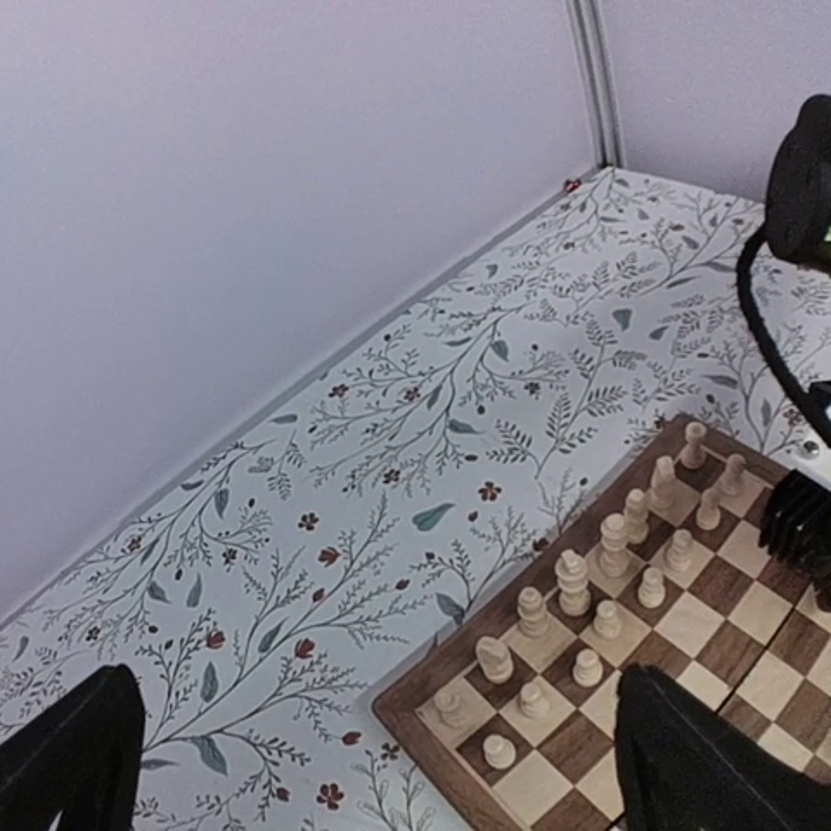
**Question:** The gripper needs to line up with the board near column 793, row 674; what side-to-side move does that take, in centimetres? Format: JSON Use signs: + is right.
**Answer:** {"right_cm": 21.9}

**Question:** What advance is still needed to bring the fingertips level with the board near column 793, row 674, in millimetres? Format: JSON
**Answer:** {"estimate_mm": 90}

